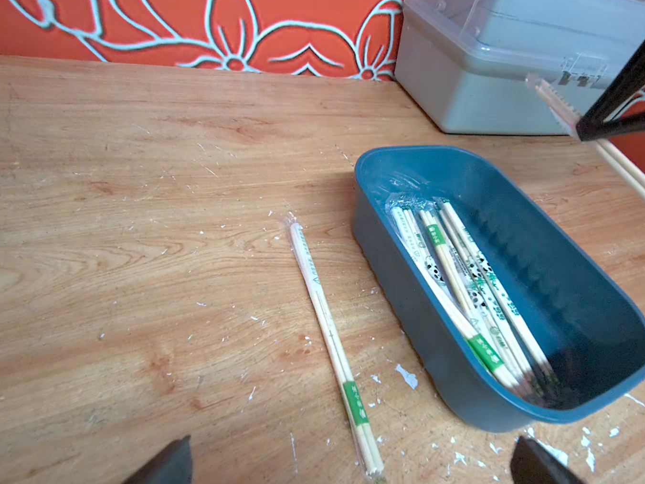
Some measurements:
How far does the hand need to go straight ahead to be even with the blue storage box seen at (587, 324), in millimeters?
~159 millimeters.

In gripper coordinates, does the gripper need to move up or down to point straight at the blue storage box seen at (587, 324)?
Down.

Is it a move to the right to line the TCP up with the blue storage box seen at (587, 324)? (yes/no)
Yes.

